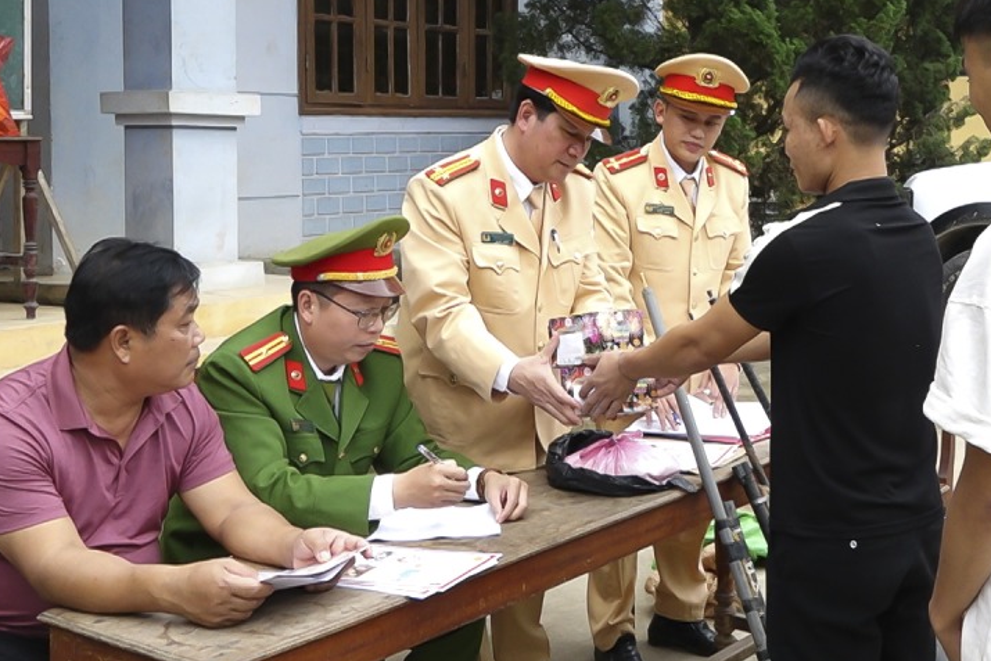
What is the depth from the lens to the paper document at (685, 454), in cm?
331.1
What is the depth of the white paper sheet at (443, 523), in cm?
277.3
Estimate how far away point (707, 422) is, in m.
3.537
